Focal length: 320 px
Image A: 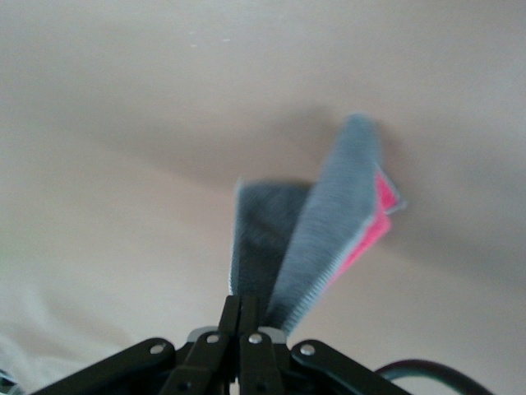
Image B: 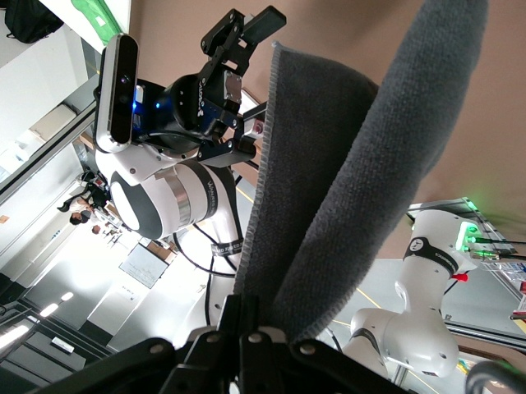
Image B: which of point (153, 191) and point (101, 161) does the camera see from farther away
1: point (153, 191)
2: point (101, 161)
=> 1
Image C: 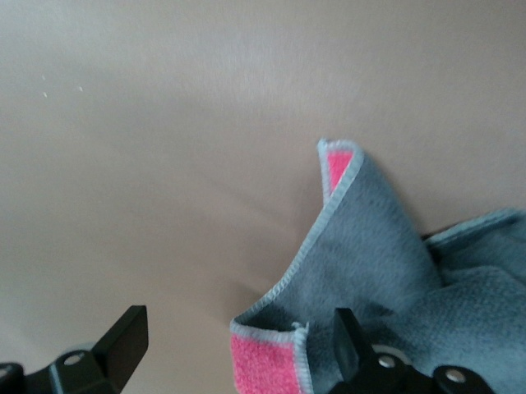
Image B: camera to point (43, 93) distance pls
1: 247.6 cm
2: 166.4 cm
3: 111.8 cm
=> 1
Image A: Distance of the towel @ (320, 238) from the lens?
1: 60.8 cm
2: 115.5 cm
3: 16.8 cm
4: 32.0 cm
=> 3
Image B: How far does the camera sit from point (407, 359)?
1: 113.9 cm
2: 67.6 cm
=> 2
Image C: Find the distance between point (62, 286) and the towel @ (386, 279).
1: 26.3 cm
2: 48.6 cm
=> 1
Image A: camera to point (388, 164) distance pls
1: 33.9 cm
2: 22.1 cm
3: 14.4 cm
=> 1
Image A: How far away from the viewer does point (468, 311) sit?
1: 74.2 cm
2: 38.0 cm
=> 2
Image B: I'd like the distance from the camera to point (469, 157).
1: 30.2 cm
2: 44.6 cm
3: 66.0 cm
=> 3
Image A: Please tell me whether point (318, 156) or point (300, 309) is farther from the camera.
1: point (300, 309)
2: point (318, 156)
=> 2
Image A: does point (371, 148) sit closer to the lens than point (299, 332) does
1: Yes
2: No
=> 1
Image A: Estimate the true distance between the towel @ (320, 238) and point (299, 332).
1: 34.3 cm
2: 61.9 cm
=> 1
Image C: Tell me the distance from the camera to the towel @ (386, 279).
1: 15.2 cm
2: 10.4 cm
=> 1
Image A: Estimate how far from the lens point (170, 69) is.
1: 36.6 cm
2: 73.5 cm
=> 1
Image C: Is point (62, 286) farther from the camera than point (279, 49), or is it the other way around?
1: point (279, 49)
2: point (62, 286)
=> 2
